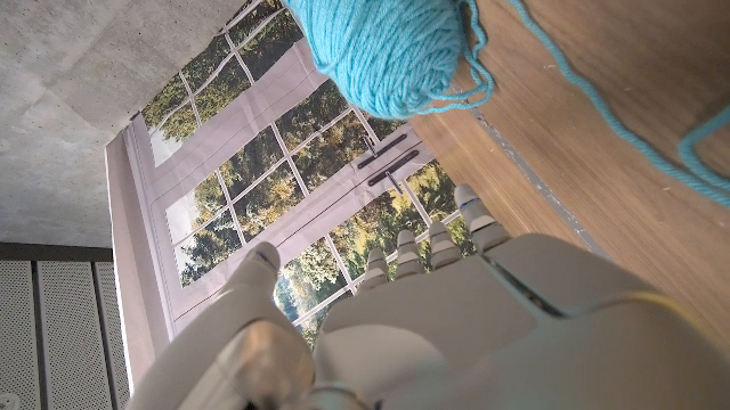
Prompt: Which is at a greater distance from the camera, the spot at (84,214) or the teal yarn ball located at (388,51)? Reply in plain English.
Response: Probably the spot at (84,214).

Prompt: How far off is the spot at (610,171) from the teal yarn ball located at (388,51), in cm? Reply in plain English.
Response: I get 15.5 centimetres.

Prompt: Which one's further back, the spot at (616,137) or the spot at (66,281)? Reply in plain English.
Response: The spot at (66,281) is deeper.

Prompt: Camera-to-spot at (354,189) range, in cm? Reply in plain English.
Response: About 56.5 centimetres.

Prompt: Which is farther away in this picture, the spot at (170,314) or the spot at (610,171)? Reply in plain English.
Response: Probably the spot at (170,314).

